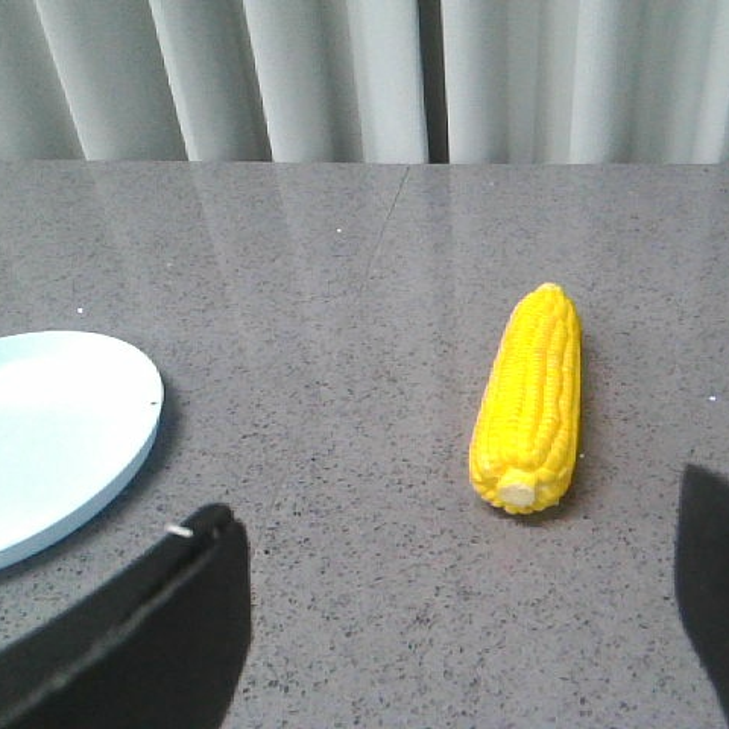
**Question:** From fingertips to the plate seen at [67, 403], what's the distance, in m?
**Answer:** Around 0.398 m to the plate.

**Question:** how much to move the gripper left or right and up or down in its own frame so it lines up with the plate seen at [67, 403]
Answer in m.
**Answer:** Move 0.231 m left and 0.115 m down.

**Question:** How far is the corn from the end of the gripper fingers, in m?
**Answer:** About 0.233 m.

